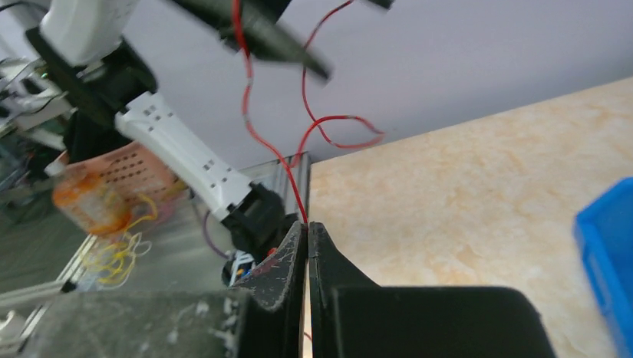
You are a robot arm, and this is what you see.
estimated 3D distance, the point at column 617, row 259 to the point at column 240, row 108 = 0.680 m.
which farther the point at column 617, row 259 vs the point at column 347, row 103 = The point at column 347, row 103.
the point at column 610, row 140 distance from lens = 0.527 m.
nearest to cam (the point at column 591, row 260|the point at column 166, row 303) = The point at column 166, row 303.
depth to the point at column 240, row 108 = 0.737 m.
the point at column 591, row 260 to the point at column 166, row 303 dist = 0.462 m.
the point at column 162, row 284 depth value = 0.619 m.
